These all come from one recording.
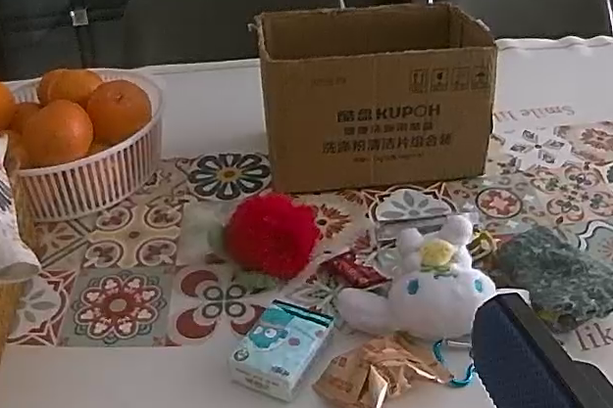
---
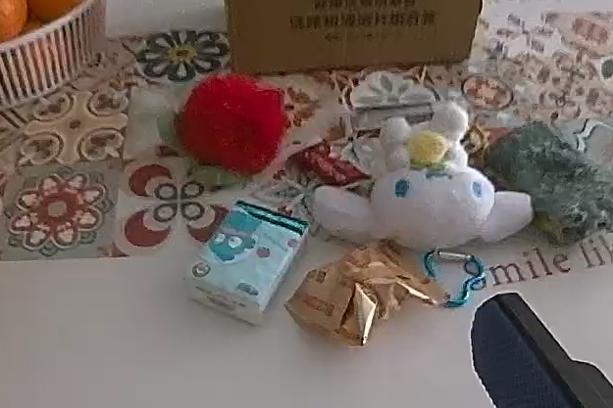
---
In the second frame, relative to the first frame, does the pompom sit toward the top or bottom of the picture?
top

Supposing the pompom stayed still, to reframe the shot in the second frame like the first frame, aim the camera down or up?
up

